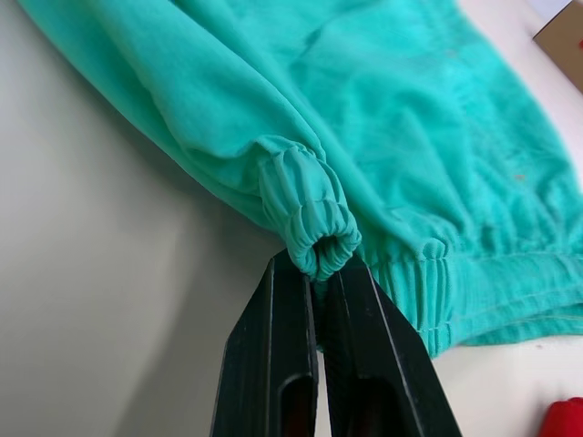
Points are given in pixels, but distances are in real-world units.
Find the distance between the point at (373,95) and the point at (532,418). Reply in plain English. Between the point at (373,95) and the point at (532,418), the distance is 0.149 m.
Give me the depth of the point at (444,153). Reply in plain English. Looking through the camera, the point at (444,153) is about 0.169 m away.
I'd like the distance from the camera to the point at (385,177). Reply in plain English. The distance between the lens and the point at (385,177) is 0.132 m.
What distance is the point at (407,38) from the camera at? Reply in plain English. Relative to the camera, the point at (407,38) sits at a depth of 0.229 m.
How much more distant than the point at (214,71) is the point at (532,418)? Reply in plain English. How much farther the point at (532,418) is than the point at (214,71) from the camera: 0.048 m.
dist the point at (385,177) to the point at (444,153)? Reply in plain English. The 3D distance between the point at (385,177) and the point at (444,153) comes to 0.056 m.
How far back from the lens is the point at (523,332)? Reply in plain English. The camera is separated from the point at (523,332) by 0.155 m.
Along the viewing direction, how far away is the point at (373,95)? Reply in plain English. As far as I can tell, the point at (373,95) is 0.160 m from the camera.
